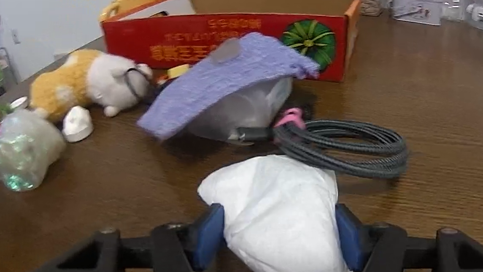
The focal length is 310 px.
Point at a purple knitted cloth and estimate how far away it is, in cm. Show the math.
Location: (265, 59)
Endpoints: (147, 111), (293, 49)
Apparent size = sqrt((293 - 147)^2 + (111 - 49)^2) = 159 px
Real size ≈ 13.4 cm
Distance from the camera = focal length * real size / apparent size = 310 * 13.4 / 159 = 26.1 cm
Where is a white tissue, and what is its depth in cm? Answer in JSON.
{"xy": [279, 202], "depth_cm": 13.3}
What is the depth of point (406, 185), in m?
0.190
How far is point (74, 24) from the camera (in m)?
1.017
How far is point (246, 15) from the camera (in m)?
0.302
